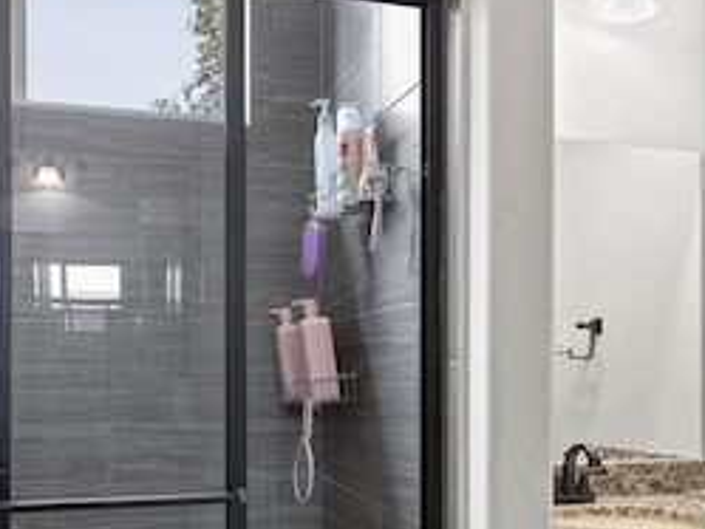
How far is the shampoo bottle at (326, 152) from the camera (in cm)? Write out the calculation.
Edges: (327, 98), (328, 218)
Actual size ≈ 30.2 cm
Size in the image = √((328 − 327)² + (218 − 98)²) = 120 px
Focal length ≈ 880 px
Distance from the camera = focal length × actual size ÷ size in the image = 880 × 30.2 ÷ 120 = 221.5 cm
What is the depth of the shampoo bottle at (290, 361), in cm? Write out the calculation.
Edges: (282, 307), (297, 404)
Actual size ≈ 25.6 cm
Size in the image = √((297 − 282)² + (404 − 307)²) = 98 px
Distance from the camera = focal length × actual size ÷ size in the image = 880 × 25.6 ÷ 98 = 229.9 cm
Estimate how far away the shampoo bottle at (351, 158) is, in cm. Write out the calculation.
Edges: (350, 102), (349, 202)
Actual size ≈ 23.0 cm
Size in the image = √((350 − 349)² + (202 − 102)²) = 100 px
Distance from the camera = focal length × actual size ÷ size in the image = 880 × 23.0 ÷ 100 = 202.4 cm
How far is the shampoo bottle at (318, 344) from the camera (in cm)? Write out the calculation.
Edges: (313, 298), (322, 405)
Actual size ≈ 26.9 cm
Size in the image = √((322 − 313)² + (405 − 298)²) = 107 px
Distance from the camera = focal length × actual size ÷ size in the image = 880 × 26.9 ÷ 107 = 221.2 cm
